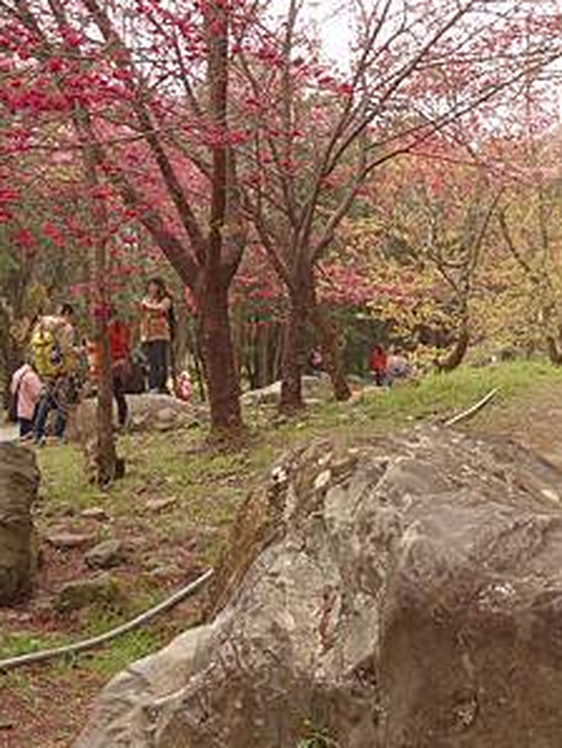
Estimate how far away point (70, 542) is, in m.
8.562
